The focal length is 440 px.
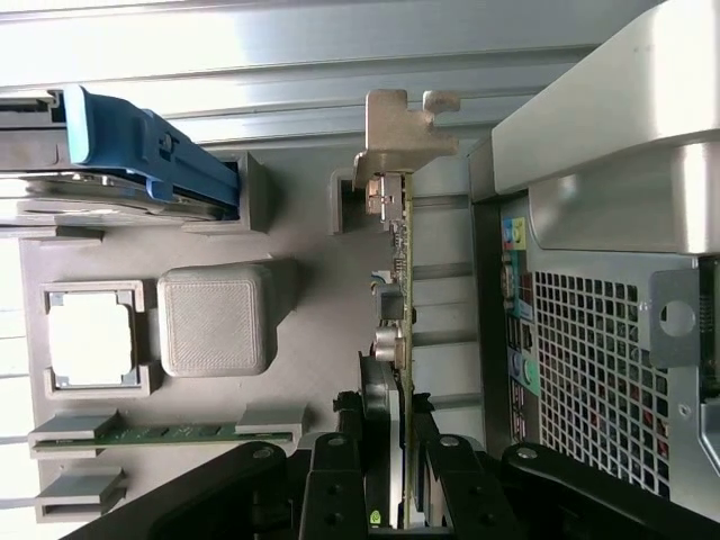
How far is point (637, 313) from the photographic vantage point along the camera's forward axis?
13.3cm

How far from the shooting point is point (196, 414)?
0.850 feet

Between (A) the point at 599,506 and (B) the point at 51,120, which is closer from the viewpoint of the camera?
(A) the point at 599,506

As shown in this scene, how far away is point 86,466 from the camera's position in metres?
0.26

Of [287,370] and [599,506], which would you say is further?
[287,370]

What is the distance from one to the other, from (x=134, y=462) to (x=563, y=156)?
0.28 metres

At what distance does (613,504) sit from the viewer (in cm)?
7.9

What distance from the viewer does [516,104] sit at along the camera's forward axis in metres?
0.26

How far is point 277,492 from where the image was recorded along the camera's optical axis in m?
0.10

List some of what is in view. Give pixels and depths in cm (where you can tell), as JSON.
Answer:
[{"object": "gpu", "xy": [404, 282]}, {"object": "tray", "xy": [305, 326], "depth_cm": 25.7}]

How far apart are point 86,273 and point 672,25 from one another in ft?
0.91

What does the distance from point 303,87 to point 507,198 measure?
132mm

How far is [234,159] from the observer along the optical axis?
0.692 feet

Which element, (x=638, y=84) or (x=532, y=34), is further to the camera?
(x=532, y=34)

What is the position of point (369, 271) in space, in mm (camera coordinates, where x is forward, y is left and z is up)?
(255, -6, 2)

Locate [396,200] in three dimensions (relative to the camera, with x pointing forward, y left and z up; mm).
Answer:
(142, -12, 24)

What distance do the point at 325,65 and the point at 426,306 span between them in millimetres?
151

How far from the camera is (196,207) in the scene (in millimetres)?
183
